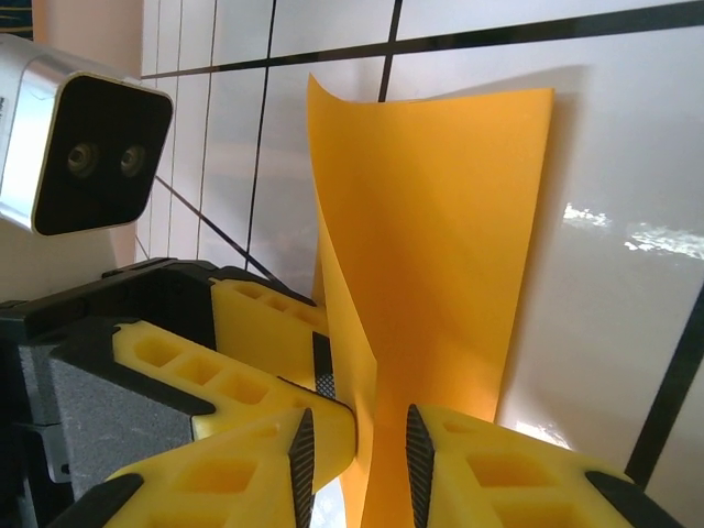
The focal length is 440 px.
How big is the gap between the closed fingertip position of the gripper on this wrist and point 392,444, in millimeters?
44

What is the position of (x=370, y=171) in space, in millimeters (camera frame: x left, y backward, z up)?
(-6, -141, 32)

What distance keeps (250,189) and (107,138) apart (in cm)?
12.6

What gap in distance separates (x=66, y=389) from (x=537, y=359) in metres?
0.103

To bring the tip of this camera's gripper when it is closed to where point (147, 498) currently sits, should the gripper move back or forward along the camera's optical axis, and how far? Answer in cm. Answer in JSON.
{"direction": "back", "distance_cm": 3.5}

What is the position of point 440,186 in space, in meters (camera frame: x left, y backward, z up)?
(-0.024, -0.117, 0.022)

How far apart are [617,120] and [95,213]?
4.90 inches

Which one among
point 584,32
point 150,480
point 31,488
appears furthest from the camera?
point 31,488

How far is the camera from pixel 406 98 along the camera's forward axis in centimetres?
12.9

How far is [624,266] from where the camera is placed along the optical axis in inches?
3.17

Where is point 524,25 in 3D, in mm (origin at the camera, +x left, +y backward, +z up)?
(-39, -96, 54)

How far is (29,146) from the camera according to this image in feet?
0.314

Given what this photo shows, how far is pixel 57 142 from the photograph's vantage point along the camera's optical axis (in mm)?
96

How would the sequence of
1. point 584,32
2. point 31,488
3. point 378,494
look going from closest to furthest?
point 584,32 < point 31,488 < point 378,494

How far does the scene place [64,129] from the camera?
0.316 ft

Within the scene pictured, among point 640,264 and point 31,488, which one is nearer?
point 640,264

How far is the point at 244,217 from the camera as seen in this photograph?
0.243 metres

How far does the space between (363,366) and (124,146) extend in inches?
3.37

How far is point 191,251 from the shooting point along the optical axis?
338mm

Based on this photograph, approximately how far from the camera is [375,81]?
14.2 cm

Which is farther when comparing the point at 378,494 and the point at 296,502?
the point at 378,494

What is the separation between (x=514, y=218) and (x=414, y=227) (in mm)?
33

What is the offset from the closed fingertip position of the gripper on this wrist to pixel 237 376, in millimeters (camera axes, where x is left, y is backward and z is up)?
(30, -12, 8)

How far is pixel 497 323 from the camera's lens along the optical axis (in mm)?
103

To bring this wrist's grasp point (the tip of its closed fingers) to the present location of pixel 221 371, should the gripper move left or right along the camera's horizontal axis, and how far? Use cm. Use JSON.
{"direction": "left", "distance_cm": 3.4}

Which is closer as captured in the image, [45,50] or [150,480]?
[150,480]

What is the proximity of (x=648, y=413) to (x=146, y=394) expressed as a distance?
0.097 meters
